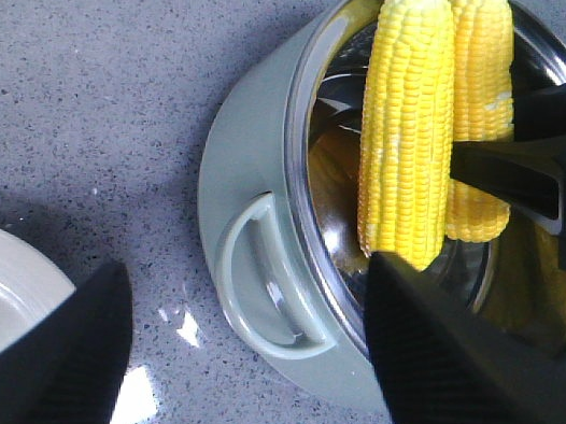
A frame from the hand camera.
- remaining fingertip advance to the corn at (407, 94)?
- 16cm
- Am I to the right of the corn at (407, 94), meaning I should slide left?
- no
